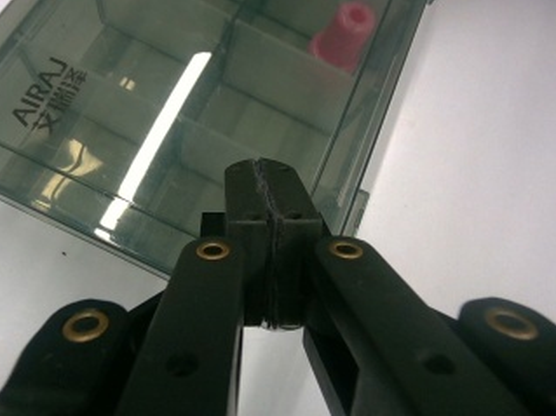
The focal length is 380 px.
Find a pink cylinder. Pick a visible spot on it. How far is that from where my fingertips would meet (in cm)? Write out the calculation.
Where the fingertips would meet: at (263, 214), depth ≈ 11.2 cm
Pink cylinder: at (339, 42), depth ≈ 16.6 cm
Ahead = object depth - fingertip depth = 16.6 - 11.2 = 5.4 cm
Right of the fingertips ≈ 3.8 cm
Down from the fingertips ≈ -7.4 cm
Distance = sqrt(ahead^2 + right^2 + down^2) = sqrt(5.4^2 + 3.8^2 + (-7.4)^2) = 9.9 cm
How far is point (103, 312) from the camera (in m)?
0.065
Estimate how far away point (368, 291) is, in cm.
6.6
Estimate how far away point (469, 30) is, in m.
0.223
